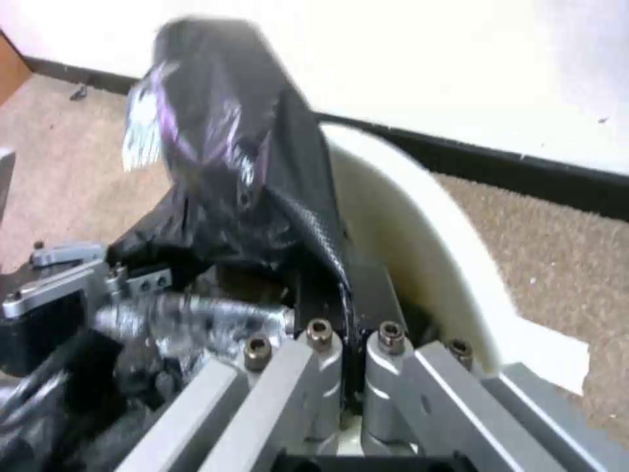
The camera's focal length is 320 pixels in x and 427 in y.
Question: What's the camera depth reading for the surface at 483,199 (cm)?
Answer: About 49.3 cm.

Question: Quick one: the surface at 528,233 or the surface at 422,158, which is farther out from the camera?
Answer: the surface at 422,158

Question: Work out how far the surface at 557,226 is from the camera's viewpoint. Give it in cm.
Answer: It's 45.2 cm away.

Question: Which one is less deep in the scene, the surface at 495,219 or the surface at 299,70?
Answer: It's the surface at 495,219.

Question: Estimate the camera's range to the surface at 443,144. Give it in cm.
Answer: 50.8 cm.

